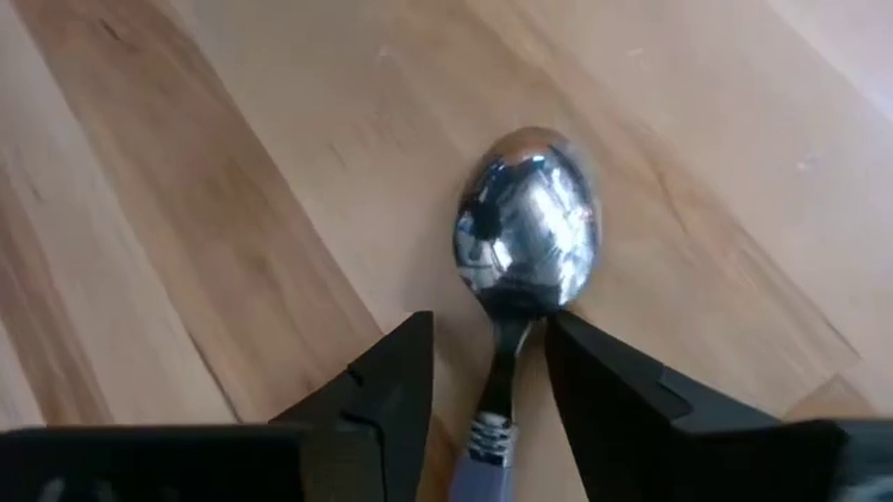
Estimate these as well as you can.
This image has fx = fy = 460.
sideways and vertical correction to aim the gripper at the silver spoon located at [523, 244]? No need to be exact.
Right by 0cm, then up by 2cm
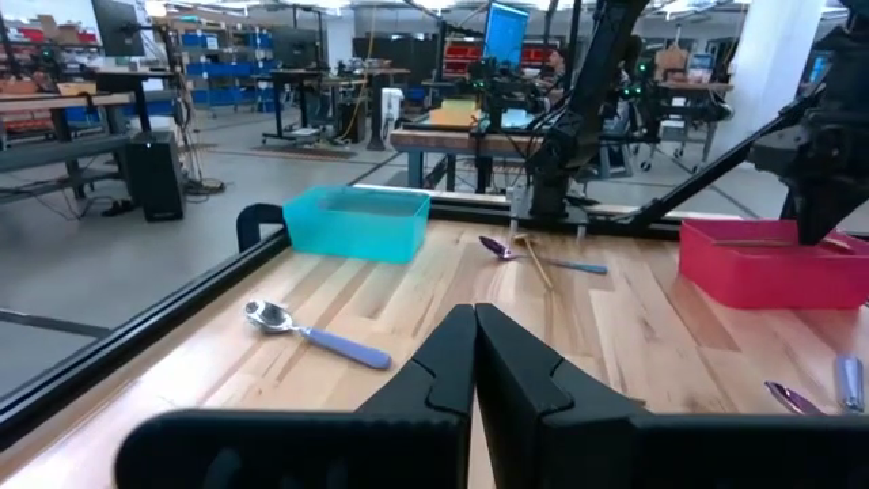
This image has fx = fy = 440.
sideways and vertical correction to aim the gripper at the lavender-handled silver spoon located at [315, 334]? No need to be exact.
Left by 13cm, then down by 16cm
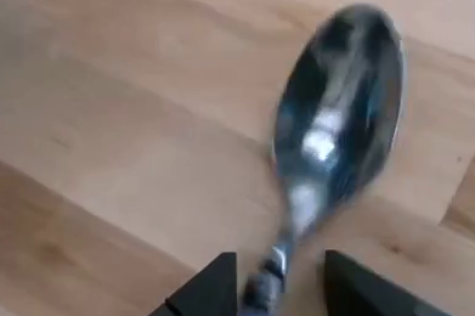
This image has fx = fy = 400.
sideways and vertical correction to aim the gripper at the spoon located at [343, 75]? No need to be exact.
Right by 2cm, then up by 5cm
